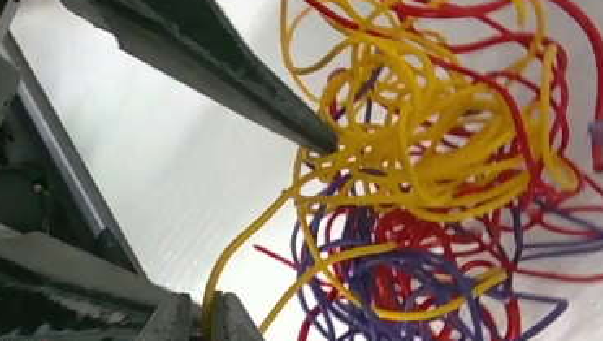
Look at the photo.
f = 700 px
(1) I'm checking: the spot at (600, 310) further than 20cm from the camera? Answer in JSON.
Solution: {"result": true}
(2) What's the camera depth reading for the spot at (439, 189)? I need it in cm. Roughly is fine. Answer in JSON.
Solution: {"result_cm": 19}
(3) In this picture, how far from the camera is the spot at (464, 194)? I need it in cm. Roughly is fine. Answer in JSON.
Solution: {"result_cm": 20}
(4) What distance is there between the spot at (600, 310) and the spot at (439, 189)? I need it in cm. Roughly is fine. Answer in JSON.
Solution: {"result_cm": 9}
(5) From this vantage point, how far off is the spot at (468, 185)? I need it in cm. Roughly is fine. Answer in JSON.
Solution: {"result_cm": 20}
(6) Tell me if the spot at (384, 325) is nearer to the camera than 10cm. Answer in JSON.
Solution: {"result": false}
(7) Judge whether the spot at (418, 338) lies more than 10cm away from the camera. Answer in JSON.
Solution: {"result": true}
